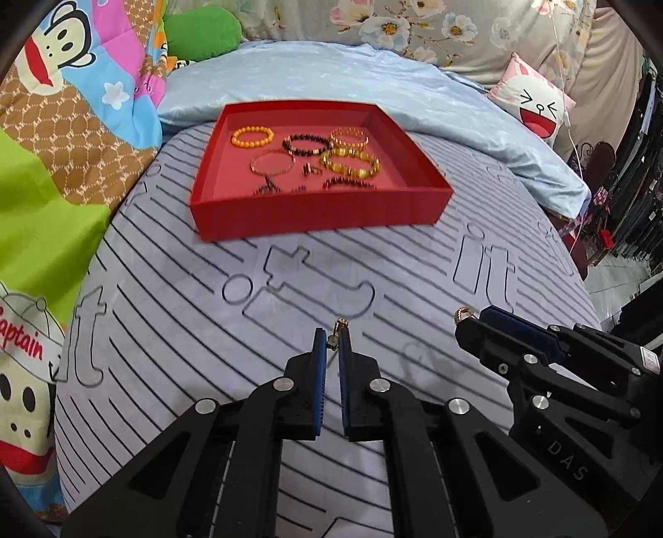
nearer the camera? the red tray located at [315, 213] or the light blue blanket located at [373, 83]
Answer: the red tray
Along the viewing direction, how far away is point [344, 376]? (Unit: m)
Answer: 0.085 meters
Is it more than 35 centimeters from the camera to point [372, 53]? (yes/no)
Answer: yes
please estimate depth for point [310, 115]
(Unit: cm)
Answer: 34.5 centimeters
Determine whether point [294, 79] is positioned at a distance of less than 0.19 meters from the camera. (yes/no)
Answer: no
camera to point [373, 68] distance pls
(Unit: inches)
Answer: 24.3 inches
